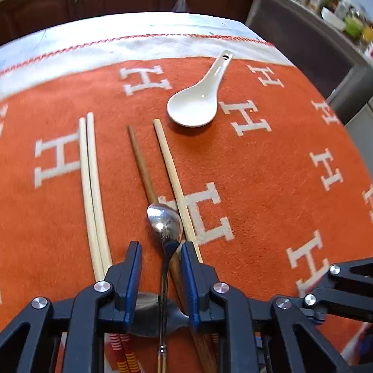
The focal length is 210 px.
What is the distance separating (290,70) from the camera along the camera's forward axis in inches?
11.30

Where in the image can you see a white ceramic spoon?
(198, 103)

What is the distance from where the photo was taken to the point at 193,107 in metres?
0.175

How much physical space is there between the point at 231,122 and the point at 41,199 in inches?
6.87

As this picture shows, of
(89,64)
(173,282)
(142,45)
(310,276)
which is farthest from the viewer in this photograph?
(142,45)

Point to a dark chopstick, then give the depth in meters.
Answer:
(140,163), 0.147 meters

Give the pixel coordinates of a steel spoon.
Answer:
[164, 226]

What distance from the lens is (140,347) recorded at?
0.320 ft

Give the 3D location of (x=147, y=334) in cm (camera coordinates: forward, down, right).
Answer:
(9.9, 8.9, -2.1)

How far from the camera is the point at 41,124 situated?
0.145 meters

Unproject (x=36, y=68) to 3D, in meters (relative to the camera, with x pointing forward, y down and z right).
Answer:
(0.175, -0.152, -0.177)

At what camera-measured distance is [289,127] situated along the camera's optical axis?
0.683ft

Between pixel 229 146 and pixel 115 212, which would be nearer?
pixel 115 212

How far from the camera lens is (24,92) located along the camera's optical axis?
0.514ft

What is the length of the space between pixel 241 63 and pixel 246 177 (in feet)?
0.619

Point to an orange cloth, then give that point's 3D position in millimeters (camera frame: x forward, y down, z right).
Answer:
(277, 177), at (173, -9, 82)

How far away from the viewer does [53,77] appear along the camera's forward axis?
0.563 feet

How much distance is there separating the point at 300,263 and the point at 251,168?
0.091 meters

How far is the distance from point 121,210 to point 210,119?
104mm

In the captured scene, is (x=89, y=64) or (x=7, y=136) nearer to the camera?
(x=7, y=136)

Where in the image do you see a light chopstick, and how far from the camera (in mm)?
(169, 167), 149 mm

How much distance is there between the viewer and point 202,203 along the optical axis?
0.480ft
